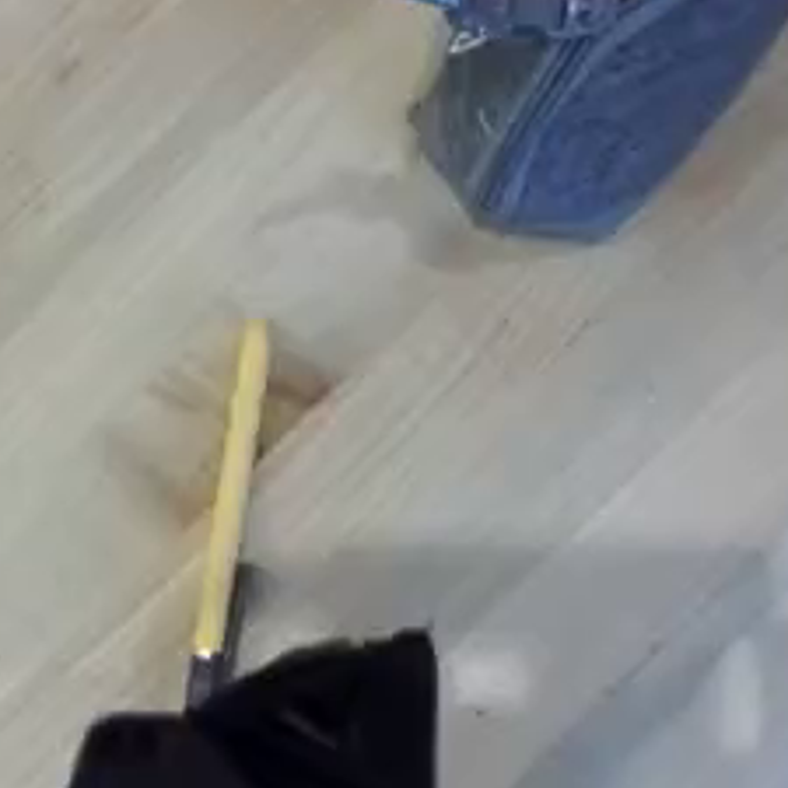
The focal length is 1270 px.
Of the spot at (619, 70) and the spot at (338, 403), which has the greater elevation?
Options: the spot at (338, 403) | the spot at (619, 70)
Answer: the spot at (619, 70)
